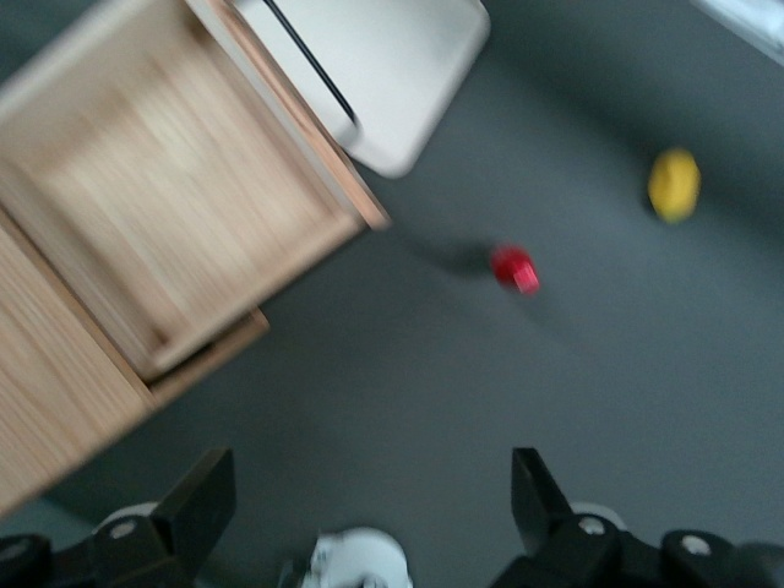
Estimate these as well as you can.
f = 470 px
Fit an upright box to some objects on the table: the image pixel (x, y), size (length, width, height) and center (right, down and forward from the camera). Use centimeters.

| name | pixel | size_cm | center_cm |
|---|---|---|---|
| red object | [512, 266] | [5.3, 4.3, 15.4] | [15.4, -3.8, 62.5] |

